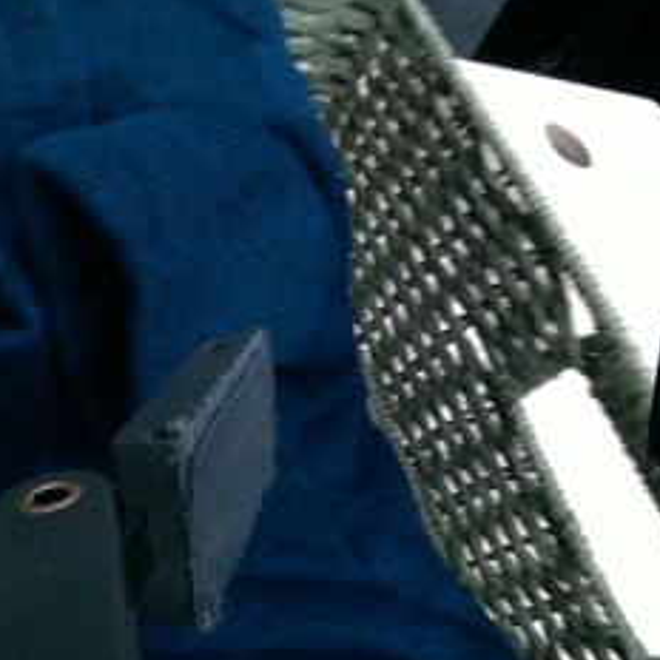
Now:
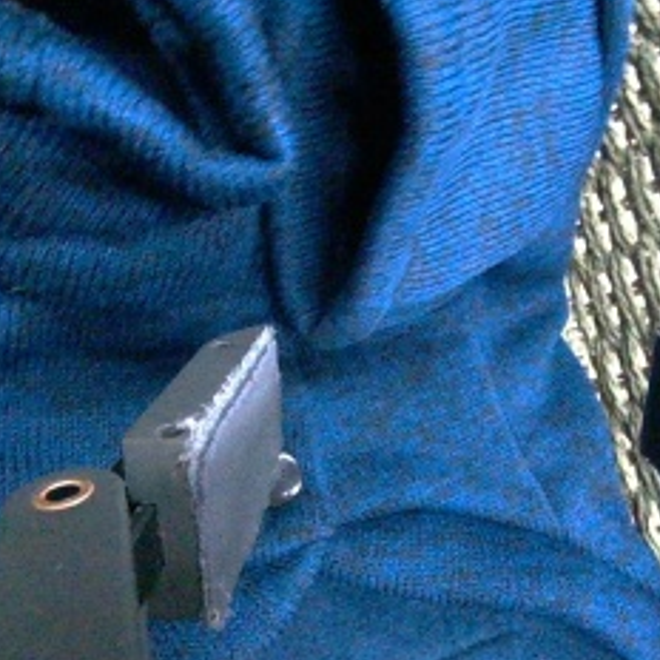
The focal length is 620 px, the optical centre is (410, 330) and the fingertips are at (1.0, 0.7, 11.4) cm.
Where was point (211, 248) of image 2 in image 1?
[8, 396]
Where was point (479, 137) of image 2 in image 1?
[227, 275]
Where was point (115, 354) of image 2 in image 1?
out of view
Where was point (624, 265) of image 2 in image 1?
[405, 349]
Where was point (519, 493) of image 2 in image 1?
[327, 553]
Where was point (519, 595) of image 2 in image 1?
[316, 637]
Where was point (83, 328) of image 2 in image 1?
out of view
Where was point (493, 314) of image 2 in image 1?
[296, 406]
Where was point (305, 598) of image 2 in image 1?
out of view
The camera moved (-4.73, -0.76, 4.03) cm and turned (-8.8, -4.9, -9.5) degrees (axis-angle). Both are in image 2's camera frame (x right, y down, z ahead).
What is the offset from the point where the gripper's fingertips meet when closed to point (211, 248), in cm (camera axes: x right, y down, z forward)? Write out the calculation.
In image 1: (8, 396)
Lens distortion: small
With the camera's turn undone = (8, 396) rotated by (8.8, 4.9, 9.5) degrees = (81, 240)
Parallax in x = 81 − 211 = -130 px
Pixels from centre = 81 − 410 = -329 px
Depth = (focal length × move right − pixels from centre × move ahead) ÷ parallax = (620 × (-4.73) − (-329) × 4.03) ÷ (-130) = (-2932.6 − (-1325.87)) ÷ (-130) = -1606.73 ÷ (-130) = 12.4 cm
Right of the camera = (x − centre x) × depth ÷ focal length = (211 − 410) × 12.4 ÷ 620 = -4.0 cm
Down from the camera = (y − centre y) × depth ÷ focal length = (248 − 330) × 12.4 ÷ 620 = -1.6 cm
Offset = (right, down, depth) − fingertips = (-4.0, -1.6, 12.4) − (1.0, 0.7, 11.4) = (-5.0, -2.3, 1.0) cm
Between the fingers? no
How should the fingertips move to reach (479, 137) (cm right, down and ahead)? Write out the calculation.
In image 1: (227, 275)
Lens distortion: small
With the camera's turn undone = (227, 275) rotated by (8.8, 4.9, 9.5) degrees = (298, 154)
Parallax in x = 298 − 479 = -181 px
Pixels from centre = 298 − 410 = -112 px
Depth = (focal length × move right − pixels from centre × move ahead) ÷ parallax = (620 × (-4.73) − (-112) × 4.03) ÷ (-181) = (-2932.6 − (-451.36)) ÷ (-181) = -2481.24 ÷ (-181) = 13.7 cm
Right of the camera = (x − centre x) × depth ÷ focal length = (479 − 410) × 13.7 ÷ 620 = 1.5 cm
Down from the camera = (y − centre y) × depth ÷ focal length = (137 − 330) × 13.7 ÷ 620 = -4.3 cm
Offset = (right, down, depth) − fingertips = (1.5, -4.3, 13.7) − (1.0, 0.7, 11.4) = (0.5, -5.0, 2.3) cm
Between the fingers? no
